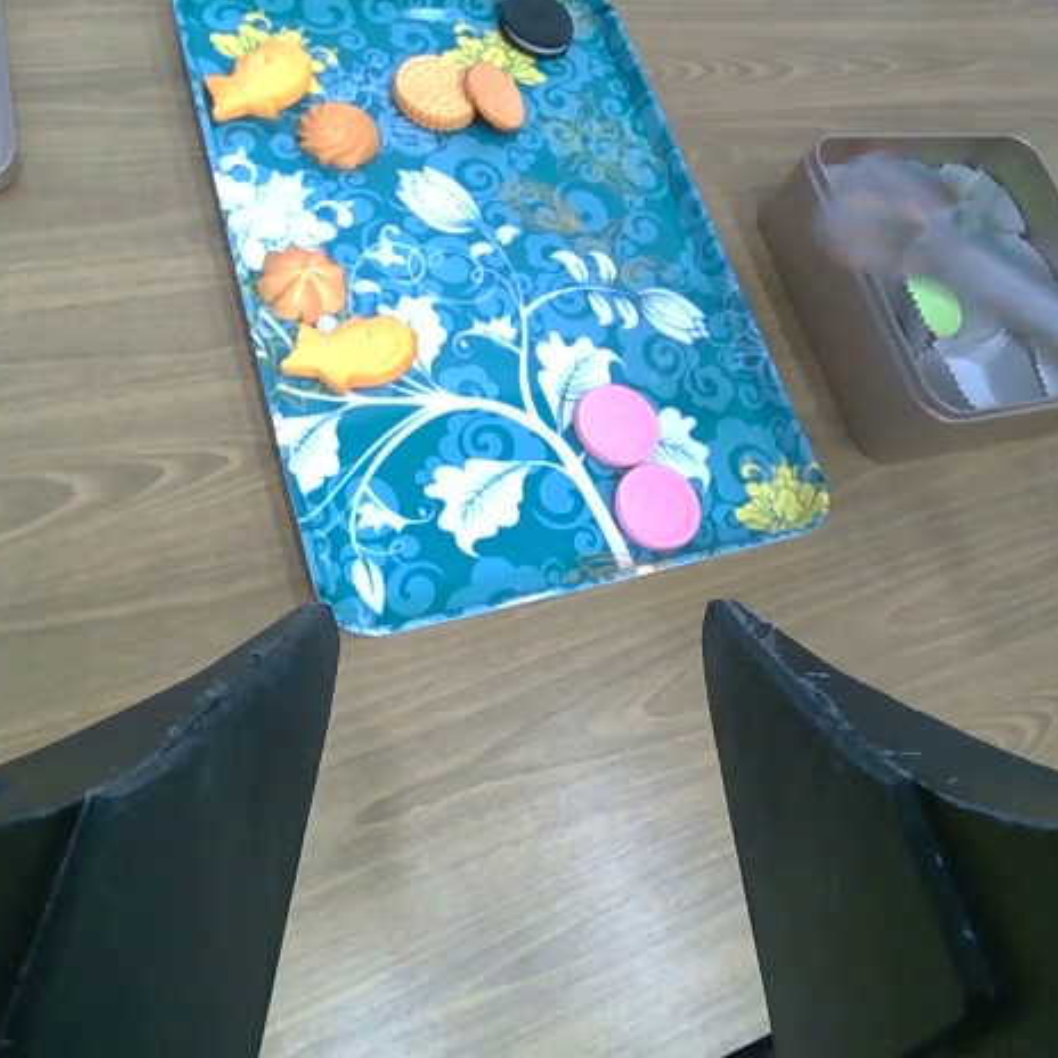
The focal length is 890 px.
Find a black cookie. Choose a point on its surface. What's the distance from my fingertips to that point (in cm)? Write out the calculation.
Where the fingertips would meet: pixel (516, 623), depth ~ 14.9 cm
Black cookie: pixel (536, 26), depth ~ 52.8 cm
Forward = object depth - fingertip depth = 52.8 - 14.9 = 37.9 cm
Right of the fingertips ~ 0.7 cm
Down from the fingertips ~ -31.1 cm
Total distance = sqrt(forward**2 + right**2 + down**2) = sqrt(37.9**2 + 0.7**2 + (-31.1)**2) = 49.0 cm
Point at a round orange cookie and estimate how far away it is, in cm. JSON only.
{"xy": [432, 94], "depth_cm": 47.8}
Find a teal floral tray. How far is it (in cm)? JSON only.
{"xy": [552, 261], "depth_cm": 47.5}
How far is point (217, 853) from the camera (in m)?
0.092
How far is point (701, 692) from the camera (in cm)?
41.2
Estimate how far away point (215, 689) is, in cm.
10.3
